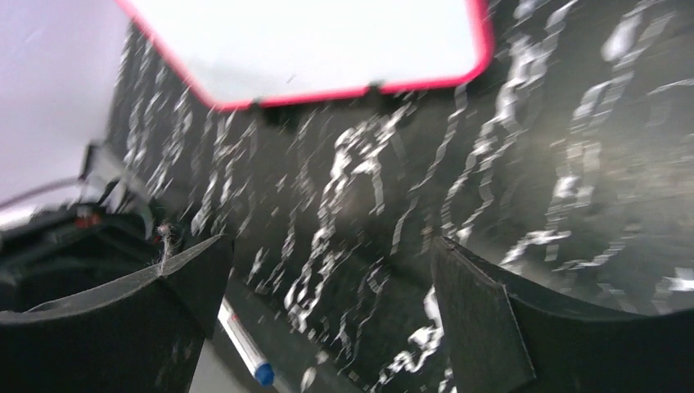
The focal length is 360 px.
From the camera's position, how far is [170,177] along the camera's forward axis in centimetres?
55.0

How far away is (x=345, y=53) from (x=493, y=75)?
0.119m

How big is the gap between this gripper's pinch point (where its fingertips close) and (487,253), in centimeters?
17.5

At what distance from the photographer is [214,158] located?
0.486 meters

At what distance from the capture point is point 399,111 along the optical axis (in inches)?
12.80

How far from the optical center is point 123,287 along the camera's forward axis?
0.292ft

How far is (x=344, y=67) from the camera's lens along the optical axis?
303 mm

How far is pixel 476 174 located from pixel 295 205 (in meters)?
0.199

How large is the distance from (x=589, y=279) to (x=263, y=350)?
0.345m

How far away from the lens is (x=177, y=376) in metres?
0.100

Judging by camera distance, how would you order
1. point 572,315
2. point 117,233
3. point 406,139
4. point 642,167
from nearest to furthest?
1. point 572,315
2. point 642,167
3. point 117,233
4. point 406,139

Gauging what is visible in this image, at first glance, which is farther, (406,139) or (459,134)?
(406,139)

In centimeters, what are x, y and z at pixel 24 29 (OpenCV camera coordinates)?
(-54.4, -28.7, 59.4)

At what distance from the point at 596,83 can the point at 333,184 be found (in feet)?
0.764

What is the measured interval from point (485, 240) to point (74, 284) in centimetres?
27.6

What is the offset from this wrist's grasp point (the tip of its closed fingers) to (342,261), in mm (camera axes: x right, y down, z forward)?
(3, 44, 208)

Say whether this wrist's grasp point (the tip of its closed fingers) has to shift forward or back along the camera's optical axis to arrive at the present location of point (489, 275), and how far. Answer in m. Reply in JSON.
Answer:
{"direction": "back", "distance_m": 0.054}

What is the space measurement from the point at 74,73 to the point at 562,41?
2.629ft

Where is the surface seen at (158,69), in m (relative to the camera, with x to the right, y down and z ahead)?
(-0.315, -0.218, 0.585)

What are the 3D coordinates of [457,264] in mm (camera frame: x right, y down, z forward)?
(34, 20, 110)

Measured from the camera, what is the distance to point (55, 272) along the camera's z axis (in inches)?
7.36

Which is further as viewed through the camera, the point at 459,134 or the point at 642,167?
the point at 459,134

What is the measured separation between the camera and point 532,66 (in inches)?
10.34

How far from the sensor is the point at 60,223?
231mm

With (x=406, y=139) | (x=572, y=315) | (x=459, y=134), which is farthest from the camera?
(x=406, y=139)

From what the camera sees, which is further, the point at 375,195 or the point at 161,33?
the point at 161,33

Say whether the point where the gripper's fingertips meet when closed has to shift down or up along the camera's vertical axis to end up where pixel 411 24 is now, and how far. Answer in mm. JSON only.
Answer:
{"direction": "up", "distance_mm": 140}
